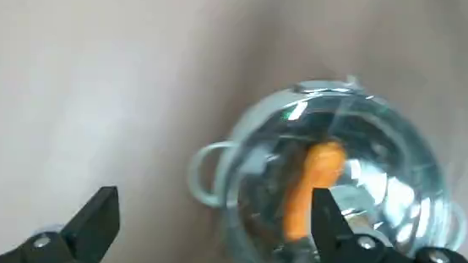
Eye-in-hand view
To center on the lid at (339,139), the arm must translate right.
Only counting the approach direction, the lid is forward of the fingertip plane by 0.242 m.
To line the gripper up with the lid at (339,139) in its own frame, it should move 0.132 m to the right and 0.046 m down.
